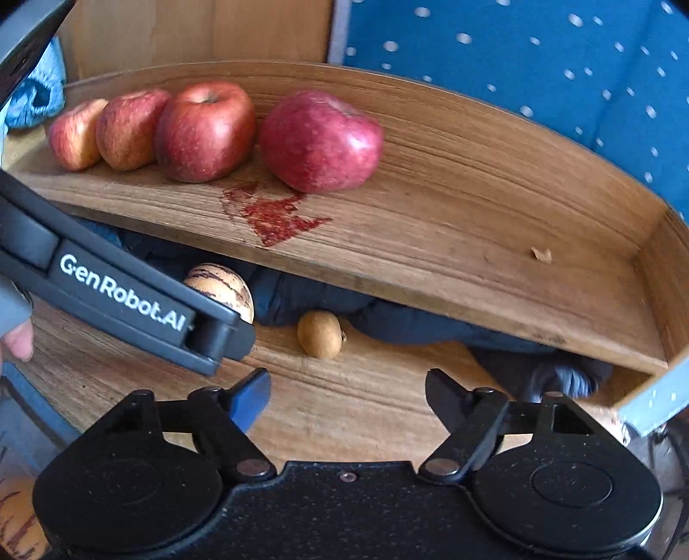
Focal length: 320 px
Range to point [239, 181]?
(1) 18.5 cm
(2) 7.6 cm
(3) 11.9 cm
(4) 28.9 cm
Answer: 1
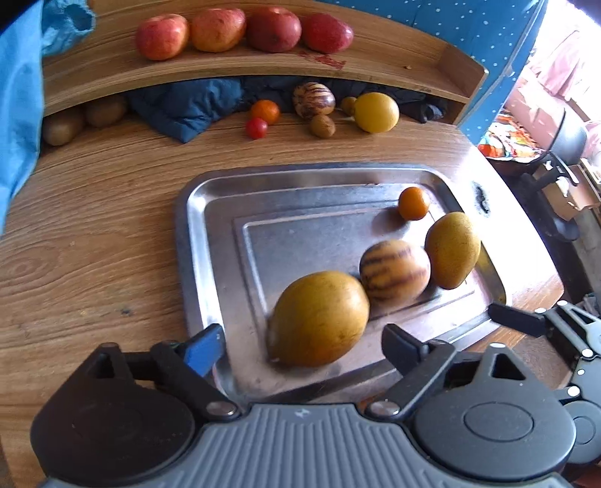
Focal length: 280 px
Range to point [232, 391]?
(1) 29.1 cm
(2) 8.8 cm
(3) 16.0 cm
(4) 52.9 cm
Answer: 3
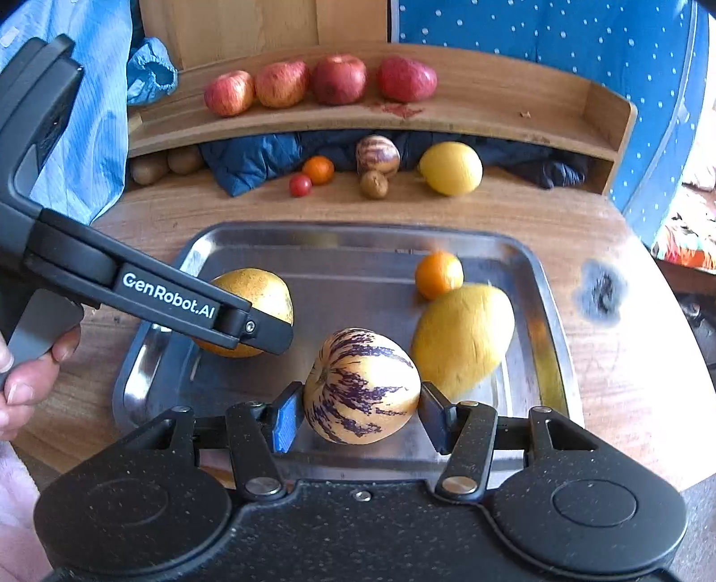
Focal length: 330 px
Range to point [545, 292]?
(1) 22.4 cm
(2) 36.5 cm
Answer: 1
